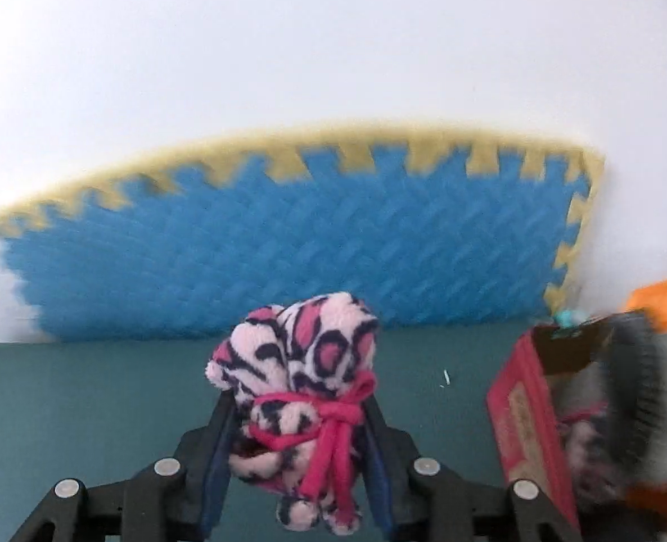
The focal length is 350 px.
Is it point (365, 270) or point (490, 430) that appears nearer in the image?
point (490, 430)

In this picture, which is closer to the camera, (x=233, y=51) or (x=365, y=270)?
(x=233, y=51)

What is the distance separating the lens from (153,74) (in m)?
0.197

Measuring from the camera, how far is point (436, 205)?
248 millimetres

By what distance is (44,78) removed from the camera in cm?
17.6

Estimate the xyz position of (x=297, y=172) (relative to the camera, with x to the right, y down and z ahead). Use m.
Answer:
(-0.024, -0.068, 0.231)

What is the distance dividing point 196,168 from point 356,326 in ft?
0.619

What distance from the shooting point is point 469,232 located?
0.857 feet

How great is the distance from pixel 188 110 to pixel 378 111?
13.5 centimetres

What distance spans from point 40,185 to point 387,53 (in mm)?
305

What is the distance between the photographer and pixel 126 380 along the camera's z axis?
0.190 metres

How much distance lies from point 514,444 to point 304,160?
0.693 ft

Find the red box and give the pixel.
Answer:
(524, 424)

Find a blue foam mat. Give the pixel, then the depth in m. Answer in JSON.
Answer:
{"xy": [302, 244], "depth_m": 0.261}

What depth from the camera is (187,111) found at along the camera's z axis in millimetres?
215

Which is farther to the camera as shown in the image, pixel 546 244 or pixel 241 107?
pixel 546 244

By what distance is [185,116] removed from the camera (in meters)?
0.216

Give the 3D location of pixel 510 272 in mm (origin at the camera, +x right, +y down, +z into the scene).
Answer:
(160, -2, 283)

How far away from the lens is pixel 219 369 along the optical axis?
9.5cm
